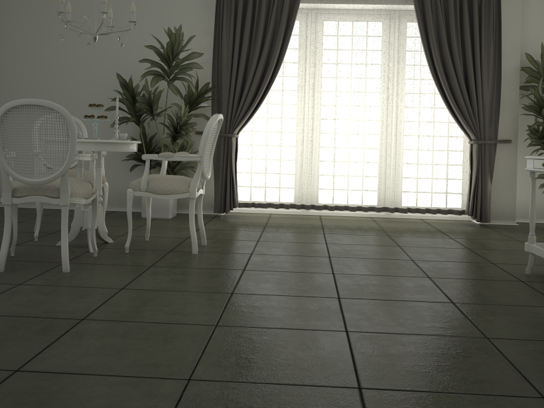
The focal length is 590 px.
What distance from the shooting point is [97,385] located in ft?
6.64

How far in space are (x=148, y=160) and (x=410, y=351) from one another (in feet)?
8.31

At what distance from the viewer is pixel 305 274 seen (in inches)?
151

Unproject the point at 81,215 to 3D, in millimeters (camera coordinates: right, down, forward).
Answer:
(-1474, 84, 4556)

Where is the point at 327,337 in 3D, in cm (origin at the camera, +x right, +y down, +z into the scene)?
(24, 57, 259)

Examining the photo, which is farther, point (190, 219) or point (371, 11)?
point (371, 11)

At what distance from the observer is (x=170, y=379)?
2098 millimetres

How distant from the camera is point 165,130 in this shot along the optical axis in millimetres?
6890

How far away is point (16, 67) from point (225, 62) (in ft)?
8.44

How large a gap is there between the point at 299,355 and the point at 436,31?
5097mm

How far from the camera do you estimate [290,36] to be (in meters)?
6.47

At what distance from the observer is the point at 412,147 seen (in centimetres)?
674

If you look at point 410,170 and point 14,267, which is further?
point 410,170

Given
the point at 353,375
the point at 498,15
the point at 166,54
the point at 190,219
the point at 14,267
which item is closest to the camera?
the point at 353,375

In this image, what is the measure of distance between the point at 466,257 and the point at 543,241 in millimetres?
1441

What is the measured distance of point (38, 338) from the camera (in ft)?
8.13

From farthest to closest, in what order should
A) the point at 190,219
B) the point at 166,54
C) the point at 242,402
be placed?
the point at 166,54, the point at 190,219, the point at 242,402

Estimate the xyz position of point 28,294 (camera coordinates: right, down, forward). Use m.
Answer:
(-1.28, 0.47, 3.14)

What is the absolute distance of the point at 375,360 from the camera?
2.33 metres

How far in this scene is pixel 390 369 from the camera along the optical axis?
2250 mm

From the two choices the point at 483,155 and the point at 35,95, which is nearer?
the point at 483,155

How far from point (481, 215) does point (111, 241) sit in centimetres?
401

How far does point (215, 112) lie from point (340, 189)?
1.70 m
